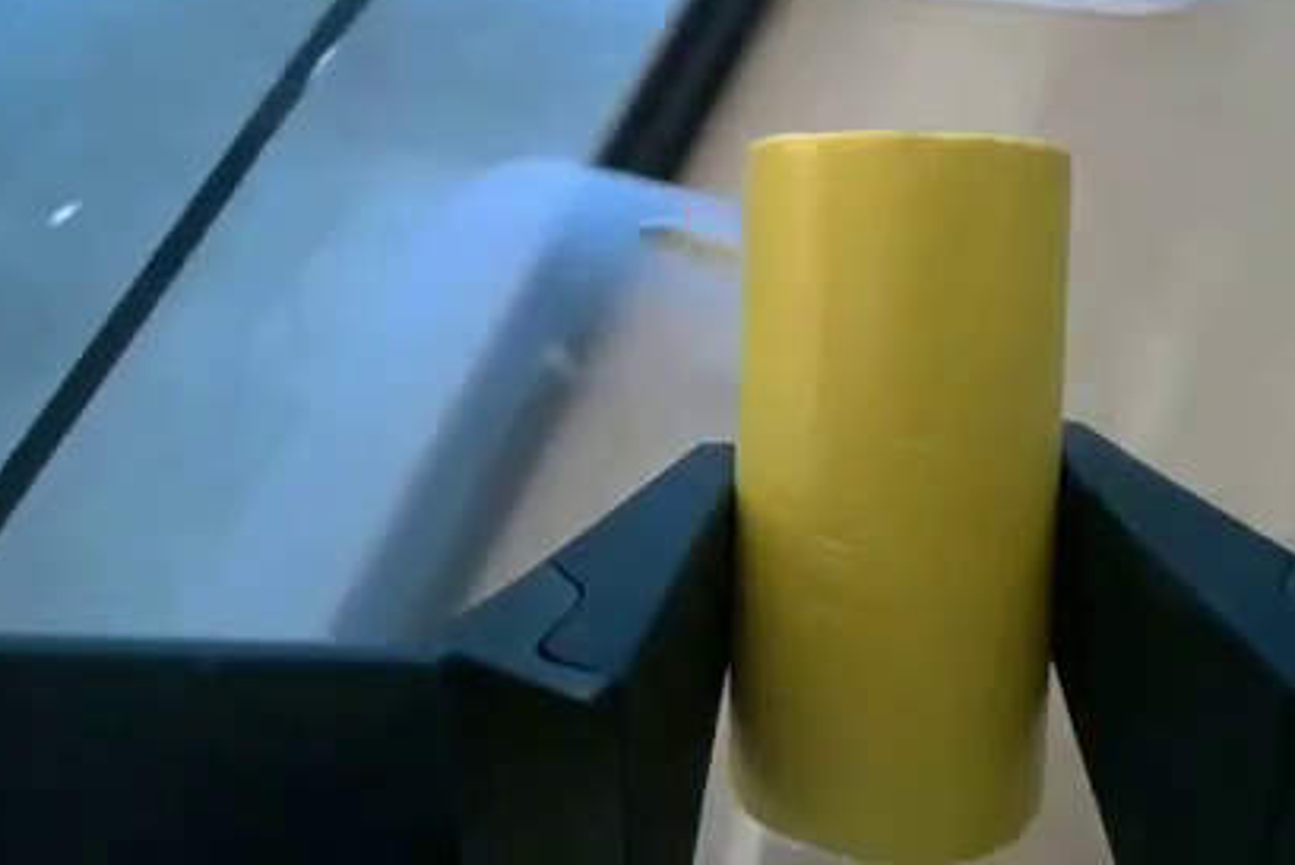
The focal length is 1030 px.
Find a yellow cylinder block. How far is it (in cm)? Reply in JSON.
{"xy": [900, 521], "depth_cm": 8.2}
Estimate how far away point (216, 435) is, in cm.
141.8
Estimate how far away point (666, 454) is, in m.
0.281
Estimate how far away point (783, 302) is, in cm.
8.6
